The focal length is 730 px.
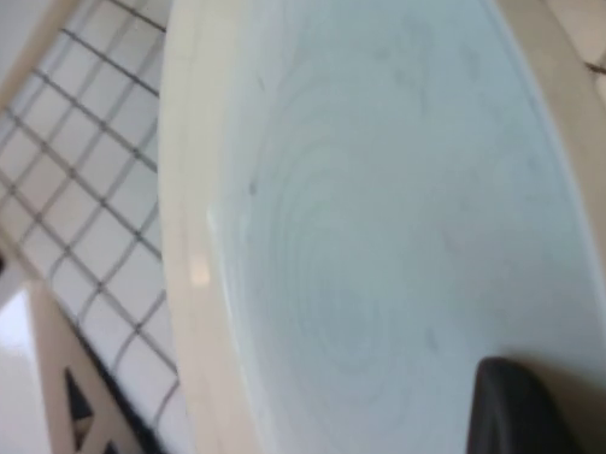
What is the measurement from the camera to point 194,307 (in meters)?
0.26

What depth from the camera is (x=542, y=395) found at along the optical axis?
0.10 metres

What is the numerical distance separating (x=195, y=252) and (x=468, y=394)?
0.14 metres

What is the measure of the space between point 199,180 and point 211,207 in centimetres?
1.1

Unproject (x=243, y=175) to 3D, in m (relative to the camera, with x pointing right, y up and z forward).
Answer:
(-0.019, 0.017, 0.238)

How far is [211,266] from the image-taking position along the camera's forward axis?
262 millimetres

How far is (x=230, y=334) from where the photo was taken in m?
0.26

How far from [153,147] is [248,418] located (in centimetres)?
26.2

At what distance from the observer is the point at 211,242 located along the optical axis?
0.854 feet

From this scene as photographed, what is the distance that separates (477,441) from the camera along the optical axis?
0.11 metres

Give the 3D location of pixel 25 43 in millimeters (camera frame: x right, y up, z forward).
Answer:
(-215, 142, 555)

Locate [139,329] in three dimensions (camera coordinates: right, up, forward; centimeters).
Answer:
(-10.0, -6.3, 44.2)

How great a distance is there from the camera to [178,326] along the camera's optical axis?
0.26 meters

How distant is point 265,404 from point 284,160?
0.295 feet

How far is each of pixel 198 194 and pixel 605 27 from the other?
22.2 centimetres

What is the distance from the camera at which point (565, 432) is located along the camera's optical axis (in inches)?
3.64

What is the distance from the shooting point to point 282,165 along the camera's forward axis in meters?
0.22
